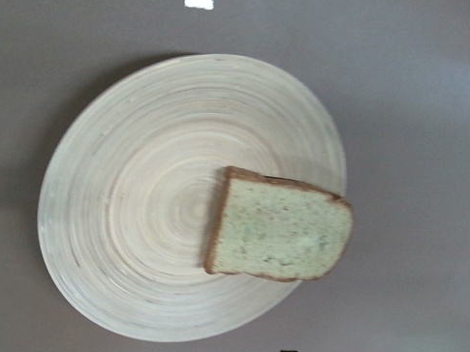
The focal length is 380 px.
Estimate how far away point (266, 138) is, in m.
0.36
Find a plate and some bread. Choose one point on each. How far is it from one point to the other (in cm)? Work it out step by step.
Plate: pixel (129, 193), depth ~ 35.3 cm
Bread: pixel (282, 230), depth ~ 38.7 cm
Gap across the image ~ 15.6 cm
Depth gap = 38.7 - 35.3 = 3.4 cm
Straight-line distance = sqrt(gap across the image**2 + depth gap**2) = sqrt(15.6**2 + 3.4**2) = 16.0 cm
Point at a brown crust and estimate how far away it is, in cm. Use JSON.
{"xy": [233, 172], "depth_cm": 35.9}
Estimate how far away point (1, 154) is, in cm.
31.2
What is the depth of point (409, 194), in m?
0.48
